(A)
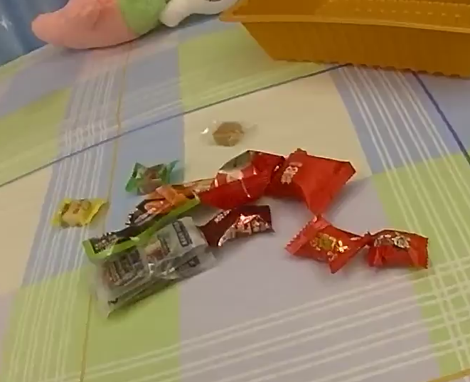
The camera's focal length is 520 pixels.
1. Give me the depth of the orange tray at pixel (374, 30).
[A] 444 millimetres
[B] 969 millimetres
[A] 444 millimetres
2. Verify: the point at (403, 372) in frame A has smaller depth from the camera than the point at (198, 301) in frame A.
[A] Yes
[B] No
[A] Yes
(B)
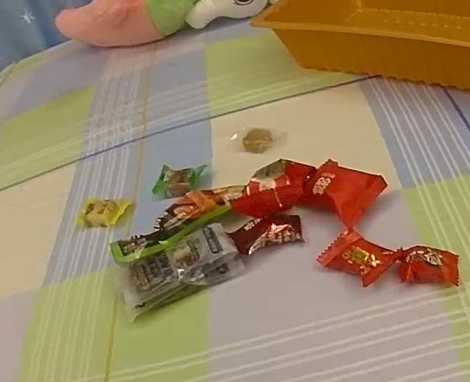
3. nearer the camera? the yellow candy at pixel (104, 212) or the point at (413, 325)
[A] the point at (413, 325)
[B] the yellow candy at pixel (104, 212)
[A] the point at (413, 325)
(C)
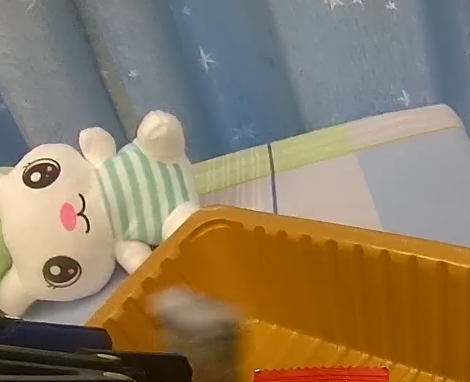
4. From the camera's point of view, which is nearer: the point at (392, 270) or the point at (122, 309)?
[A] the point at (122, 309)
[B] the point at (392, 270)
[B] the point at (392, 270)
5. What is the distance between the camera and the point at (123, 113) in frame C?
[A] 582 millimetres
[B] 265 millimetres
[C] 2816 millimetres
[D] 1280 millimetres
[A] 582 millimetres
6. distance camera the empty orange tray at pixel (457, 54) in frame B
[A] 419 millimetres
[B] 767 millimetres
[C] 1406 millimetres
[A] 419 millimetres
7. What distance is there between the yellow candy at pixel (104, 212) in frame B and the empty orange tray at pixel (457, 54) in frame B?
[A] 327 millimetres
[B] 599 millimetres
[A] 327 millimetres
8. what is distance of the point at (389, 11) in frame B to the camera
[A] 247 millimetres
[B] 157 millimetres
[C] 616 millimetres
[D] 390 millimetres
[C] 616 millimetres
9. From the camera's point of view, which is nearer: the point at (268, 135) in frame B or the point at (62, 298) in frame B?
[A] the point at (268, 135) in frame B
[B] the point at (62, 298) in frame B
[B] the point at (62, 298) in frame B
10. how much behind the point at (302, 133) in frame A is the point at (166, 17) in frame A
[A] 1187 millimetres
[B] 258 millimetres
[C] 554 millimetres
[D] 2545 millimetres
[B] 258 millimetres
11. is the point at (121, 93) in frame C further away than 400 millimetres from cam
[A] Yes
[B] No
[A] Yes
